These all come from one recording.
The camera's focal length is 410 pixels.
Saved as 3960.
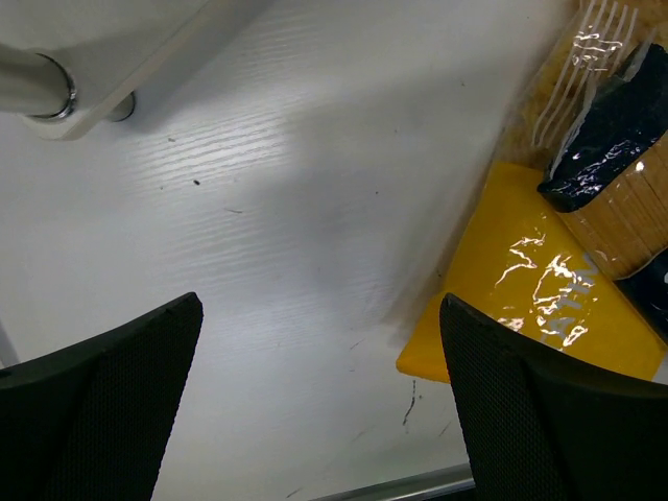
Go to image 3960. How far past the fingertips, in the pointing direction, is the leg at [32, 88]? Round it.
7 cm

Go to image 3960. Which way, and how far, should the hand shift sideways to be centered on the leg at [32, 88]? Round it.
11 cm to the left

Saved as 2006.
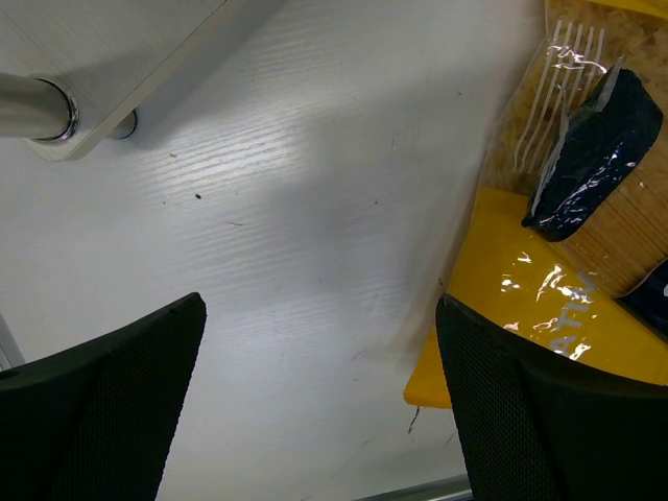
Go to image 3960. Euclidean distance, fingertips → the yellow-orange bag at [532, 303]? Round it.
15 cm

